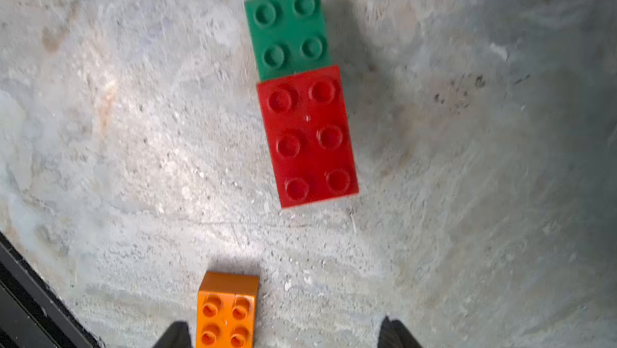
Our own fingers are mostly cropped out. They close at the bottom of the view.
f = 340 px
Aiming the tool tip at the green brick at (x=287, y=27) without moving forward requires 0 cm to the right and 6 cm up.
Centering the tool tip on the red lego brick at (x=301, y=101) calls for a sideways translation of 1 cm to the right.
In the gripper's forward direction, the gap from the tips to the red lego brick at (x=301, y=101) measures 6 cm.
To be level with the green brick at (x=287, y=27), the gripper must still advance 9 cm.
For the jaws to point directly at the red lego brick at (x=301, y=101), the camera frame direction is up.
